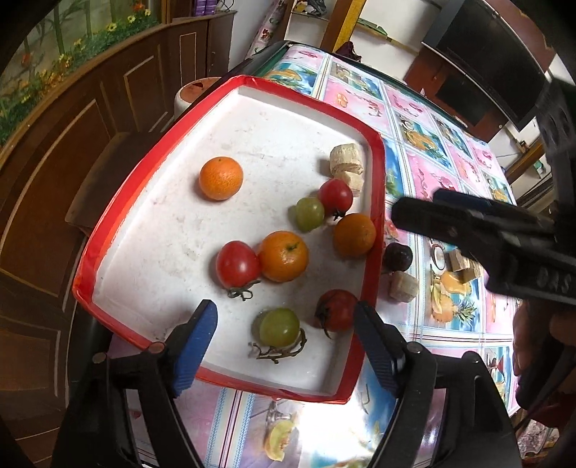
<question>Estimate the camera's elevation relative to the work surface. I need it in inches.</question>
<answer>6.3 inches.</answer>
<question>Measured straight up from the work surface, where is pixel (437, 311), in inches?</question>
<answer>0.0 inches.</answer>
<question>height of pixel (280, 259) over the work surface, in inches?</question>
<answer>1.3 inches.</answer>
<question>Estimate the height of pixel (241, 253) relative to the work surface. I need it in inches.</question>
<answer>1.2 inches.</answer>
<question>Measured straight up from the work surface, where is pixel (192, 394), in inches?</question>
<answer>0.0 inches.</answer>
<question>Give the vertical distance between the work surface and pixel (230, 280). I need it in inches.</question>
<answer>1.1 inches.</answer>
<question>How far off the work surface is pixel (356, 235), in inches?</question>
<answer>1.1 inches.</answer>
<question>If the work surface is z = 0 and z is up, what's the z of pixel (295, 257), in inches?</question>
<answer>1.3 inches.</answer>
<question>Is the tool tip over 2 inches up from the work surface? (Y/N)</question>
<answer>N.</answer>
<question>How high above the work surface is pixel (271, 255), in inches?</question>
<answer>1.2 inches.</answer>
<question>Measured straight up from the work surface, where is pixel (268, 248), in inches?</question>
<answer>1.2 inches.</answer>
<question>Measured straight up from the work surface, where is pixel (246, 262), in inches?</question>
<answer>1.2 inches.</answer>
